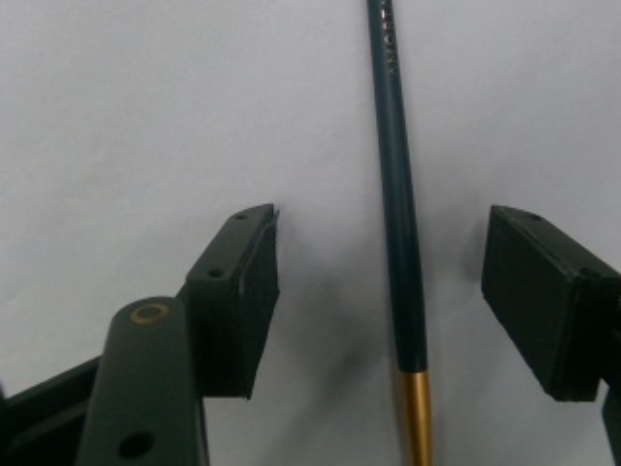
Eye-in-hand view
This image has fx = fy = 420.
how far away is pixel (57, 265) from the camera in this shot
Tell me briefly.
Pixel (57, 265) is at a depth of 111 millimeters.
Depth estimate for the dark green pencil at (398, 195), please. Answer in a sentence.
The distance between the lens and the dark green pencil at (398, 195) is 101 millimeters.
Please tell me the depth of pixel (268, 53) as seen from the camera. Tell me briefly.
The depth of pixel (268, 53) is 103 millimeters.
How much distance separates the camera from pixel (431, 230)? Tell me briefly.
Judging by eye, pixel (431, 230) is 106 millimeters from the camera.
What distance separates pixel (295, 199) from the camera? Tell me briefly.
The z-distance from the camera to pixel (295, 199) is 107 millimeters.
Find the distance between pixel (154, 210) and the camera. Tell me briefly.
Looking through the camera, pixel (154, 210) is about 108 millimeters away.
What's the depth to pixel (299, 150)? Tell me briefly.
Pixel (299, 150) appears at a camera distance of 105 millimeters.
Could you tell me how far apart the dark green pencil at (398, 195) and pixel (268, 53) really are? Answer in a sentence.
A string stretched from the dark green pencil at (398, 195) to pixel (268, 53) would measure 47 millimeters.
